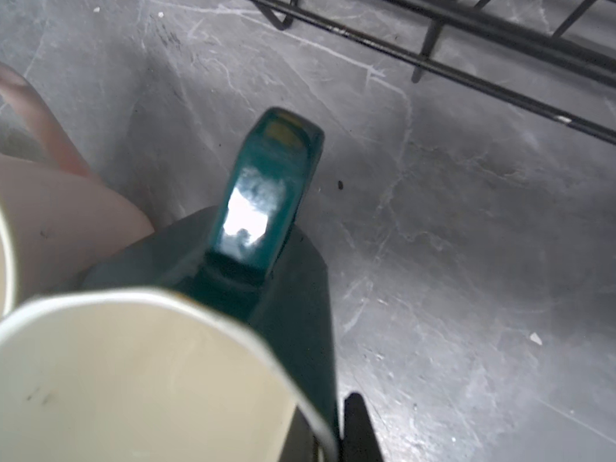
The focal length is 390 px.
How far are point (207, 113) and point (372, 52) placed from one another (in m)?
0.094

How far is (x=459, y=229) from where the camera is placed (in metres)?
0.194

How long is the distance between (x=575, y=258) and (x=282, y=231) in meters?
0.165

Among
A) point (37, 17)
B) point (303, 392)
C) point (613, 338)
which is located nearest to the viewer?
point (303, 392)

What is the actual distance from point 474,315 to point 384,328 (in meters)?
0.045

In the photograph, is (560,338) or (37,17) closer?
(560,338)

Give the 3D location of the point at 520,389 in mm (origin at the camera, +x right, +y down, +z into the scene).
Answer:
(103, 71, 193)

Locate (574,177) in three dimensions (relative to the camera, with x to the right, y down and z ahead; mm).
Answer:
(131, -25, 185)

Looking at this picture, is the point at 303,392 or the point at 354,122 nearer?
the point at 303,392

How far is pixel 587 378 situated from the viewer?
0.616 ft

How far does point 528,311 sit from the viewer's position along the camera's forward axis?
19.1 cm

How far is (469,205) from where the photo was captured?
193mm

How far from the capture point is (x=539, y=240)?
18.9 cm

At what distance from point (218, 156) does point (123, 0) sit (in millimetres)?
104

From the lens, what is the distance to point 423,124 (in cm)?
19.5

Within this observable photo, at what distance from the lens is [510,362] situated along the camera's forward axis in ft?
0.634

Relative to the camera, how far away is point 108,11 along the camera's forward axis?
220mm
